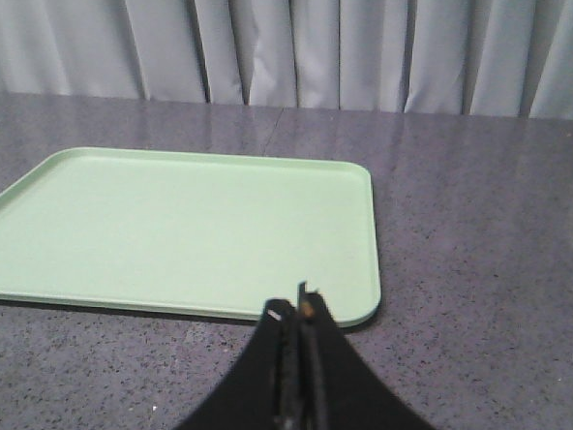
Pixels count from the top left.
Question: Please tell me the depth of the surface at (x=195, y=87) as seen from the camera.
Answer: Around 0.786 metres.

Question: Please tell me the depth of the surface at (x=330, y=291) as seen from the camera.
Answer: Around 0.380 metres.

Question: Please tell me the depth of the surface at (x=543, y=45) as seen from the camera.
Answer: Around 0.683 metres.

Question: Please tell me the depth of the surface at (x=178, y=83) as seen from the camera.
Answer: Around 0.784 metres.

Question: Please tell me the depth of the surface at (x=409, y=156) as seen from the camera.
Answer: Around 0.607 metres.

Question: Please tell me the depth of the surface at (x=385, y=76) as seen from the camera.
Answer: Around 0.747 metres.

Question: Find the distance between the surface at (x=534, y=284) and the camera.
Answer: Around 0.394 metres.

